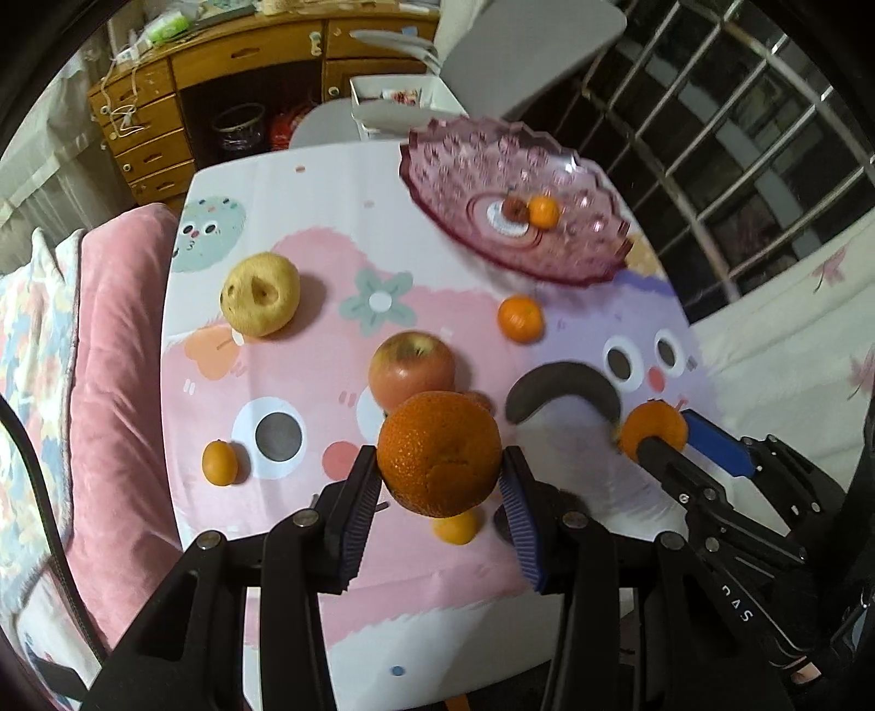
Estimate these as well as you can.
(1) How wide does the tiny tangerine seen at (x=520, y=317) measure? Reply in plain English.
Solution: It's about 1.7 in across.
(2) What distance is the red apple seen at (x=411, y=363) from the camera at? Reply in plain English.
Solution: Its depth is about 9.2 in.
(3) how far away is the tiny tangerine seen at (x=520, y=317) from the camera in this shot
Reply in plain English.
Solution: Around 11.6 in.
